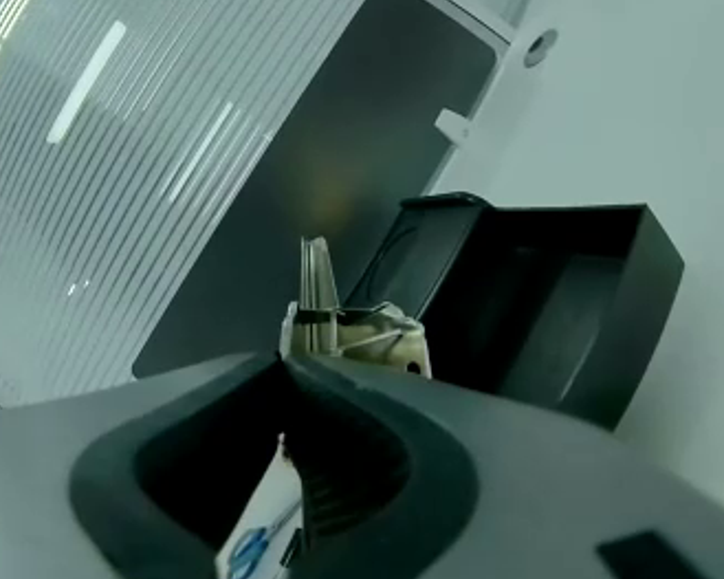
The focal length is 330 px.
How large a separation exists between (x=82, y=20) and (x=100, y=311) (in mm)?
554

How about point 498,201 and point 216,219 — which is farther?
point 216,219

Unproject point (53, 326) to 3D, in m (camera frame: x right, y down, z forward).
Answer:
(-0.576, 0.114, 0.487)

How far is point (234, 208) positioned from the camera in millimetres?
454

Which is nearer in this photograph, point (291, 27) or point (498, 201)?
point (498, 201)

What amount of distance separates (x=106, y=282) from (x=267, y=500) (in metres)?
0.433

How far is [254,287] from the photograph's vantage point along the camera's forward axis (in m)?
0.497

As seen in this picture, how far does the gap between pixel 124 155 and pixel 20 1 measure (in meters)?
0.459

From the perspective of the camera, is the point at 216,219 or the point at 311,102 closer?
the point at 311,102

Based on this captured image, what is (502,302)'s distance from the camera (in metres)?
0.263

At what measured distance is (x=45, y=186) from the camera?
0.408 metres

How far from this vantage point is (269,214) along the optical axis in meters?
0.467

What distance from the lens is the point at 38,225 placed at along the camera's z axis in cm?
42.6

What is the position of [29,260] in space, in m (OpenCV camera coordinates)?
(-0.617, -0.011, 0.440)

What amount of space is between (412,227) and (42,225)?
24.99 inches

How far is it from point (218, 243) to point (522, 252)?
15.65 inches

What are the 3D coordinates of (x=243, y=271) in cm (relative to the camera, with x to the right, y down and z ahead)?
(-17.8, -2.2, 48.6)

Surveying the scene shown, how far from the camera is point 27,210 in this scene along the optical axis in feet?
1.352

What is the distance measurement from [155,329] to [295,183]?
1.088 feet

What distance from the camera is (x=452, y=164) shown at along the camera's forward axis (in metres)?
0.489

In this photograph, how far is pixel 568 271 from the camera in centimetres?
22.3
